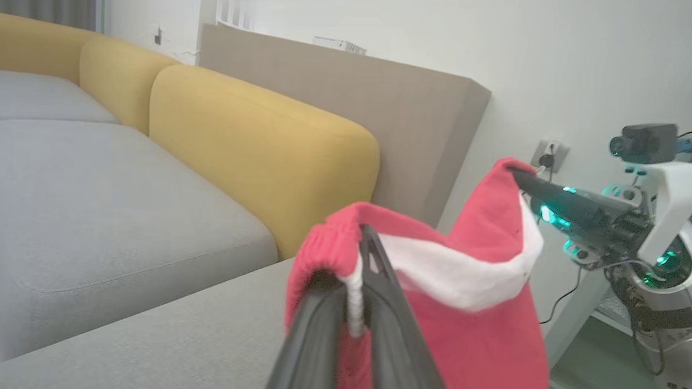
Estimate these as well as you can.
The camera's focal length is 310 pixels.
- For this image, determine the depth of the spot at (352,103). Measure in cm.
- The depth is 116.7 centimetres.
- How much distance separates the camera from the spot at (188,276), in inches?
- About 26.4 inches from the camera.
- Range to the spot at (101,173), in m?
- I'd estimate 0.870 metres.
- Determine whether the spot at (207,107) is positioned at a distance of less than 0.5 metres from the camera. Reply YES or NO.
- NO
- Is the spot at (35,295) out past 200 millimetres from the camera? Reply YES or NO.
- YES
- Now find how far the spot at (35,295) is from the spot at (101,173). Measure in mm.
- About 460 millimetres apart.
